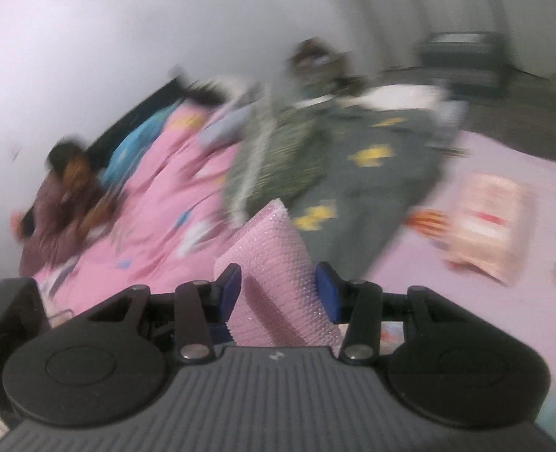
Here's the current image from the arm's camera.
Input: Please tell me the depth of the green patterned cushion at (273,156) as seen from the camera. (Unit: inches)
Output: 25.8
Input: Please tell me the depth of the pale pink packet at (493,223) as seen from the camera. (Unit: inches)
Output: 13.0
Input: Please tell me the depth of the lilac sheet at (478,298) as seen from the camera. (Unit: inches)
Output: 12.8
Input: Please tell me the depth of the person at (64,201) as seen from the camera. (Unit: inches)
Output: 42.9
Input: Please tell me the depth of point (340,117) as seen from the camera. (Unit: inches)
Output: 32.1
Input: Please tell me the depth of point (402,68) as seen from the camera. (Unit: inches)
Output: 83.0
